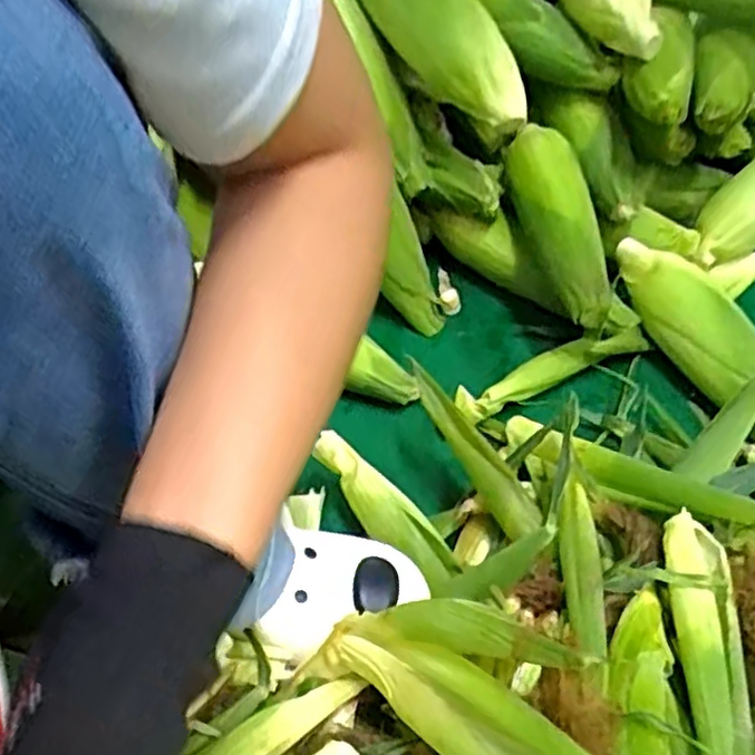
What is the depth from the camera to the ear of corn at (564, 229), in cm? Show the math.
Opposite edges: (526, 126), (596, 333)
Physical span across the line of sight ≈ 18.8 cm
Span in pixels = sqrt((596 - 526)^2 + (333 - 126)^2) = 219 px
Focal length ≈ 760 px
Distance from the camera = focal length * physical span / span in pixels = 760 * 18.8 / 219 = 65.2 cm
